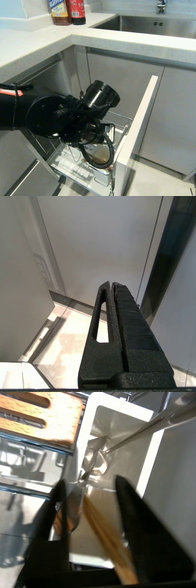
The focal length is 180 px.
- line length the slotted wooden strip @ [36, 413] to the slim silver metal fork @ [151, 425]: 10 centimeters
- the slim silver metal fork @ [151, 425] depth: 15 centimeters
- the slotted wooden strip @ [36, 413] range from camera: 15 centimeters
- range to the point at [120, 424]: 18 centimeters
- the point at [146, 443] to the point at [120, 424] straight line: 3 centimeters
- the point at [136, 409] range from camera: 15 centimeters
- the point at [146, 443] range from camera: 17 centimeters
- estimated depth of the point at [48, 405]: 16 centimeters
